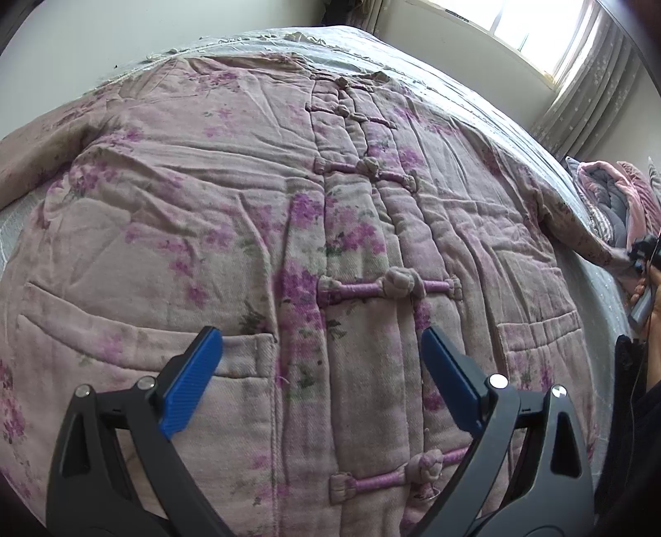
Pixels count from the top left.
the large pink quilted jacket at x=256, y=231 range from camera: 14 cm
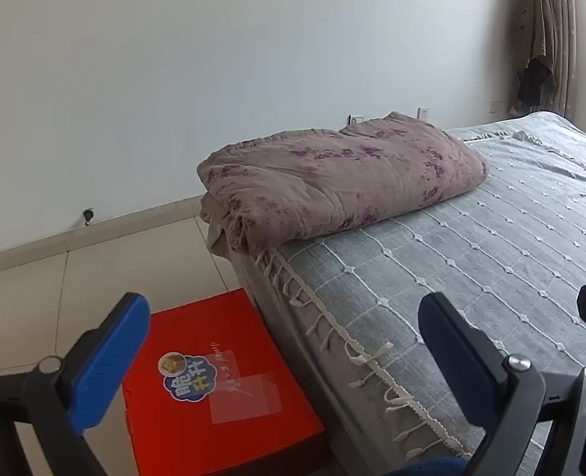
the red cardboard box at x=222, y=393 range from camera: 39 cm
